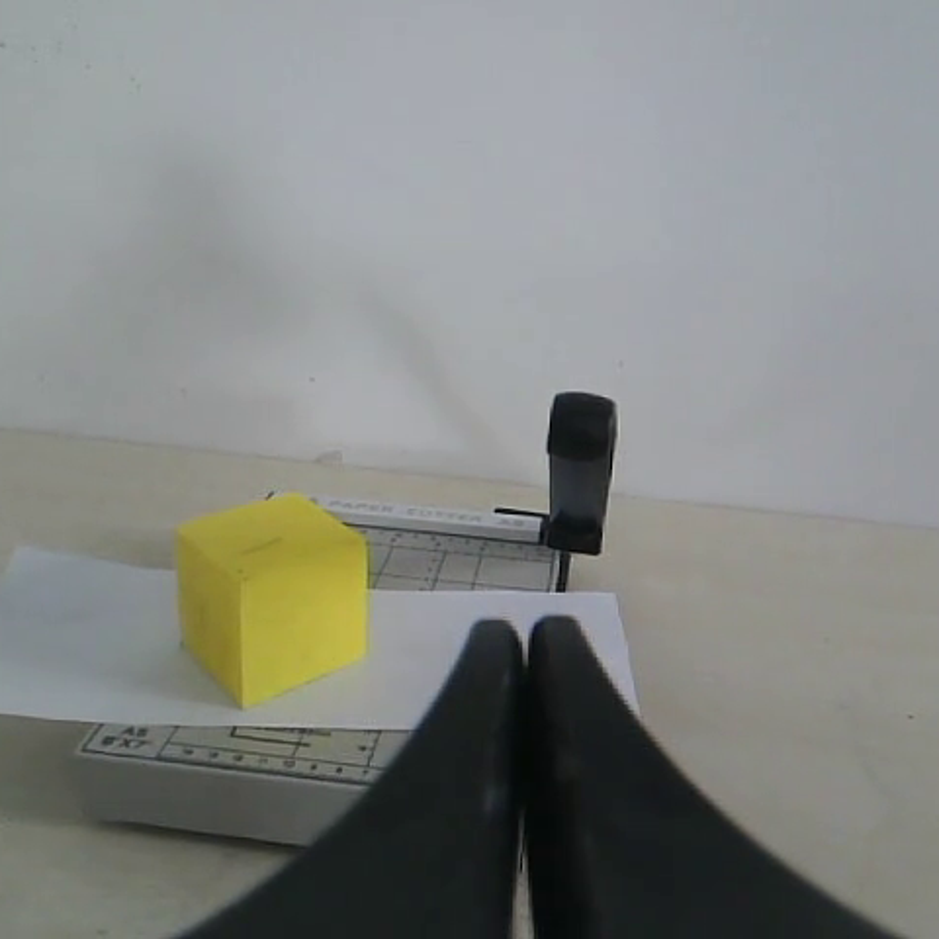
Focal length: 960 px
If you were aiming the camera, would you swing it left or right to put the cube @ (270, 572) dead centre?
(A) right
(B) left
B
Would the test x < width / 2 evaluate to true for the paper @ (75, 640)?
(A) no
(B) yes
B
